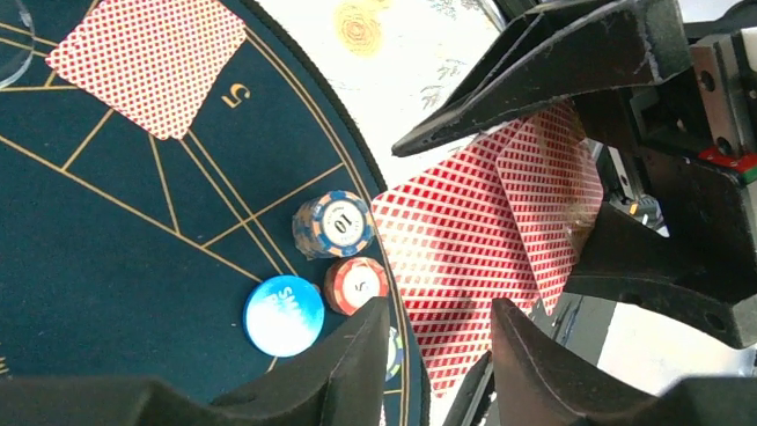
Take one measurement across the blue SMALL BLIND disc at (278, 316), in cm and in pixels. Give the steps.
Real span ≈ 4.8 cm
Edges: (243, 316), (323, 316)
Span in the image = 323 - 243 = 80 px
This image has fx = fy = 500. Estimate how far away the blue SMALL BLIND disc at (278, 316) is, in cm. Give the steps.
Depth = focal length · real span / span in the image = 500 · 4.8 / 80 = 30.0 cm
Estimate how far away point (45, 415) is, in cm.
3.2
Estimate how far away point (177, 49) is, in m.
0.28
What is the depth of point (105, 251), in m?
0.25
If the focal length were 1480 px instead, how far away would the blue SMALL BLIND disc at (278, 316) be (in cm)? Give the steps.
Depth = focal length · real span / span in the image = 1480 · 4.8 / 80 = 88.8 cm
